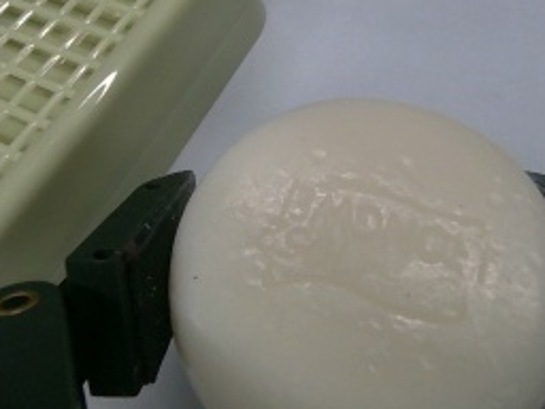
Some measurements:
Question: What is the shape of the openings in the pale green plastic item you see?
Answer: The openings are roughly square, forming a grid.

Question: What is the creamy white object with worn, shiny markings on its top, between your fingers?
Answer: A bar of soap

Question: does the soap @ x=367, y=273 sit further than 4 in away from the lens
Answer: No.

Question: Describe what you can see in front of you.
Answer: A creamy white, rounded bar of soap with worn embossed markings sits between my dark gripper fingers. At the upper left is part of a pale green plastic basket with a grid pattern. Both are over a plain, pale greyish-white surface.

